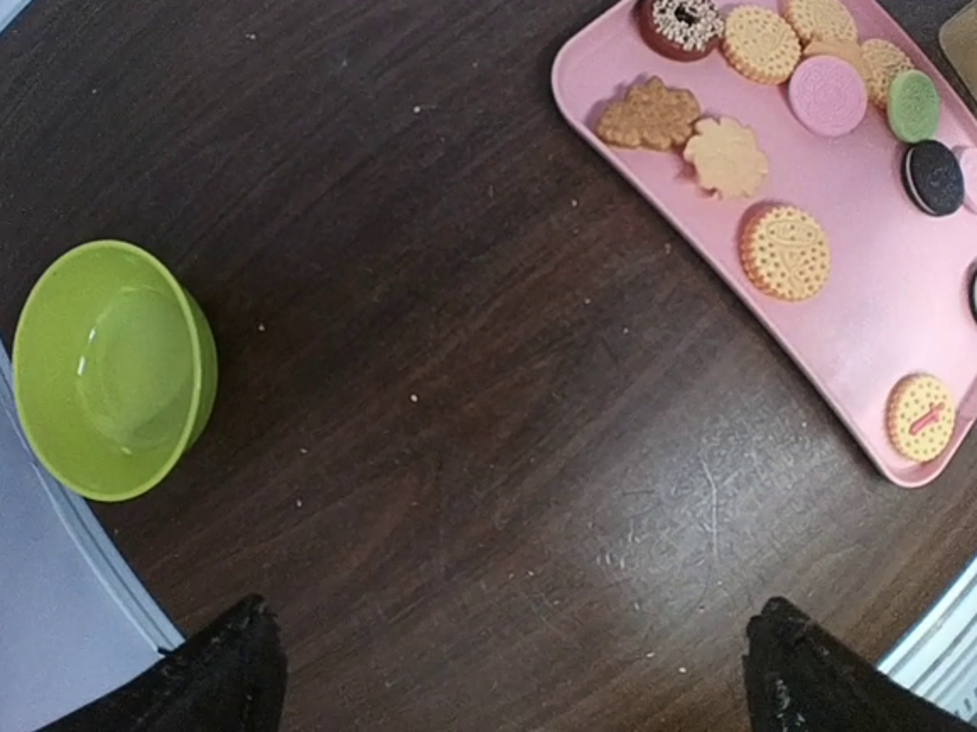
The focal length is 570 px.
Prompt: To line up the gripper with the black cookie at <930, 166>, which way, right or left, should the gripper be moved in the camera's view?
(a) left
(b) right
Response: b

Prompt: Suppose you trimmed away the right half of the picture. Would most of the black cookie remain?
(a) yes
(b) no
Response: b

Prompt: Would the pink tray at <890, 317> sit on the left once the photo is rotated through 180 degrees?
(a) yes
(b) no
Response: a

Prompt: Which way should the wrist camera pan, left or right, to push the green bowl at <113, 343> out of the image soonest?
(a) left
(b) right
Response: b

